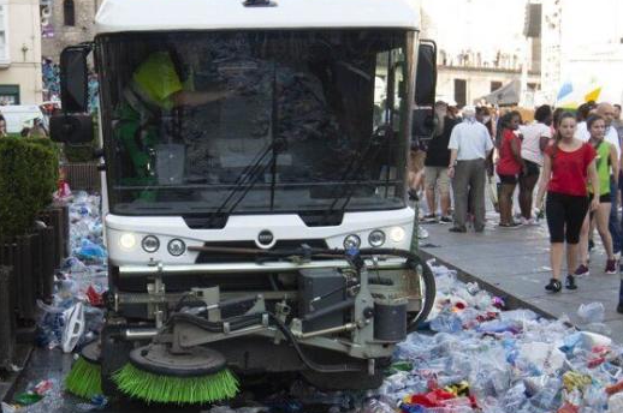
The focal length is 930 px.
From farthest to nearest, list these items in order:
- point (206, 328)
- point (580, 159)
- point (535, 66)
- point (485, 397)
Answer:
point (535, 66)
point (580, 159)
point (485, 397)
point (206, 328)

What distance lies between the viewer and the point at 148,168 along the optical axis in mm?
5661

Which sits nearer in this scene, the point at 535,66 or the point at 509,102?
the point at 509,102

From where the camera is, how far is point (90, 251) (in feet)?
39.8

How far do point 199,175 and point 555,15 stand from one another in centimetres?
4276

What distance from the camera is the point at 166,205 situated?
220 inches

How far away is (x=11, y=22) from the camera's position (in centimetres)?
5151

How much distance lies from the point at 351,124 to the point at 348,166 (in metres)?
0.27

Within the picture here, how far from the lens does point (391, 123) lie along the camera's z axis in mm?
5896

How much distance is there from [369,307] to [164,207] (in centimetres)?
136

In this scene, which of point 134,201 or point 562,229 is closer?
point 134,201

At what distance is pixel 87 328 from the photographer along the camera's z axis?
835 centimetres

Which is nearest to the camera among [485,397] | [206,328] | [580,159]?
[206,328]

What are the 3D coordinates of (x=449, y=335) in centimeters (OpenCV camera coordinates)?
(112, 105, 757)

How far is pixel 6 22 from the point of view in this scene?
168 feet

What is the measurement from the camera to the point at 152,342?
5211mm

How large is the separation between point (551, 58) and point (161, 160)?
41.1 metres

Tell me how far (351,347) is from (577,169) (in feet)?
13.1

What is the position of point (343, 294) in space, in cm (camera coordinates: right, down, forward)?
(18, 50, 530)

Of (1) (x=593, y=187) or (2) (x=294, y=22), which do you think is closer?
(2) (x=294, y=22)

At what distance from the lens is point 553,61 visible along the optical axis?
43.8 meters

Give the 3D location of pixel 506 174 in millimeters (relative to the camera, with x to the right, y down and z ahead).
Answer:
(2855, -466, 13527)

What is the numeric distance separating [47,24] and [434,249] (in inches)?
1921
